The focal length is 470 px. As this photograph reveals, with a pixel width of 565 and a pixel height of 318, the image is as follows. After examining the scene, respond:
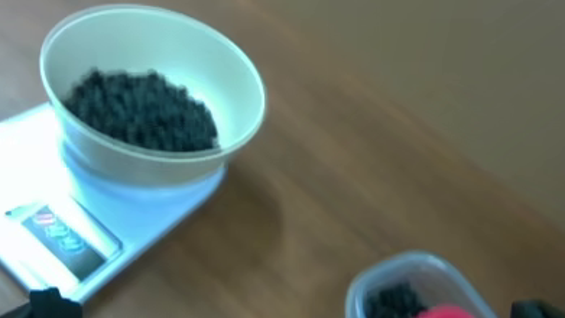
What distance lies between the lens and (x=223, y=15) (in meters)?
0.632

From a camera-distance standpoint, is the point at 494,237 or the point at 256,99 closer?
the point at 256,99

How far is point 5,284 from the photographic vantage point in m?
0.323

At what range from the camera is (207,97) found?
0.433 meters

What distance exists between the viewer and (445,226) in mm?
525

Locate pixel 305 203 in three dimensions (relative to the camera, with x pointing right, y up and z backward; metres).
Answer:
(0.023, -0.044, -0.470)

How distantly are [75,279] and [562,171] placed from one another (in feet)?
1.767

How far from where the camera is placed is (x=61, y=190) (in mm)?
357

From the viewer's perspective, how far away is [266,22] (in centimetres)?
65.9

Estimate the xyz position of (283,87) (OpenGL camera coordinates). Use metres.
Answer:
(0.002, 0.088, -0.576)

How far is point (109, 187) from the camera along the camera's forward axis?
35.9 cm

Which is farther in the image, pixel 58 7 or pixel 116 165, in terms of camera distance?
pixel 58 7

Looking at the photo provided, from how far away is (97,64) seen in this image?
40.2 cm

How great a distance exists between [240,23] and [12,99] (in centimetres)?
30.8

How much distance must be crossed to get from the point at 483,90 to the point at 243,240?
0.352 metres

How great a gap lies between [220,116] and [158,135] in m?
0.069

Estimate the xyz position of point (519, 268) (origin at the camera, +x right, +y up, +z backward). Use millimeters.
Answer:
(267, -123, -523)

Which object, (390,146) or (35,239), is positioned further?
(390,146)

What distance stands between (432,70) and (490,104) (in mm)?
82

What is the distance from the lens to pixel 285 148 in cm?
50.9

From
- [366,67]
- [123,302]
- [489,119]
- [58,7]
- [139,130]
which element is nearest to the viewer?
[123,302]

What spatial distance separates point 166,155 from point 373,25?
0.387 m

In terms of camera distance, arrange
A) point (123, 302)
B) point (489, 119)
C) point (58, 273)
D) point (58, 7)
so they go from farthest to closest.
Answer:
point (489, 119) > point (58, 7) > point (123, 302) > point (58, 273)
